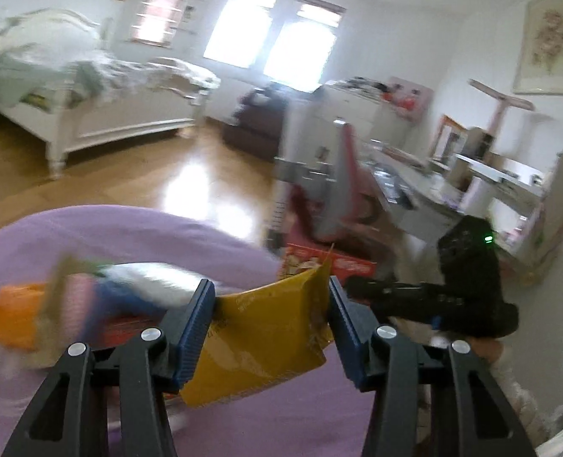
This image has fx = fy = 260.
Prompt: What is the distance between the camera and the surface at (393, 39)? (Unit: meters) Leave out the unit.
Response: 2.374

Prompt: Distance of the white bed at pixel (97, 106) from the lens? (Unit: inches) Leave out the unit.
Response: 47.3

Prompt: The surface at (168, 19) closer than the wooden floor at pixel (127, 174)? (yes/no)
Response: No.

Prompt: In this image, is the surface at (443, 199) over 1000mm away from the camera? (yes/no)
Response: No.

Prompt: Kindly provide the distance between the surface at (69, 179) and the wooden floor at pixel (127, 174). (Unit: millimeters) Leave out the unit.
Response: 434

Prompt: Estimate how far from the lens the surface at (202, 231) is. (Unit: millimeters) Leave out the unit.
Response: 408

